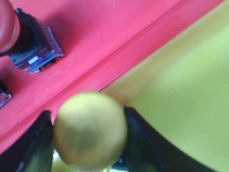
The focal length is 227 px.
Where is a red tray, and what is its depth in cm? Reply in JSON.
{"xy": [78, 5], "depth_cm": 20.0}
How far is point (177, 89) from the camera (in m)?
0.169
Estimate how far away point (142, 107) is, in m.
0.173
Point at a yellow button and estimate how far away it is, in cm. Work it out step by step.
Pixel: (89, 130)
Edges: (81, 170), (99, 92)
Apparent span = sqrt((99 - 81)^2 + (170 - 92)^2) = 80 px
Actual span ≈ 3.4 cm
Depth = focal length * actual span / apparent span = 227 * 3.4 / 80 = 9.6 cm
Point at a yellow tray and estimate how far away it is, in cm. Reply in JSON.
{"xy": [189, 88], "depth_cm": 16.7}
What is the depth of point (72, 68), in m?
0.193
